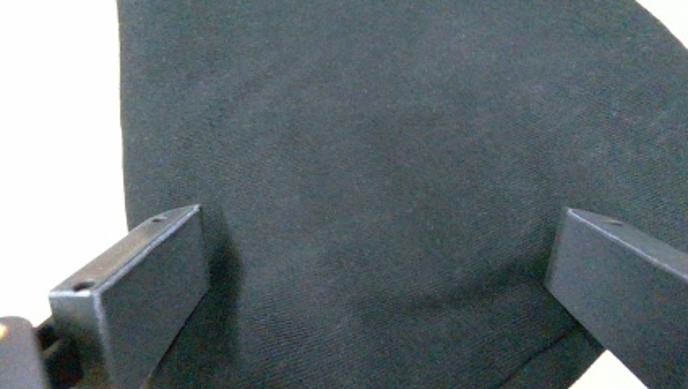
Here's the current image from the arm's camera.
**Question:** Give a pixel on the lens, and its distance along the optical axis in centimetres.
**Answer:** This photo doesn't show any lens.

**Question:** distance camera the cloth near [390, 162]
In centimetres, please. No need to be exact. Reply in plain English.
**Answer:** The image puts the cloth near [390, 162] at a depth of 12 cm.

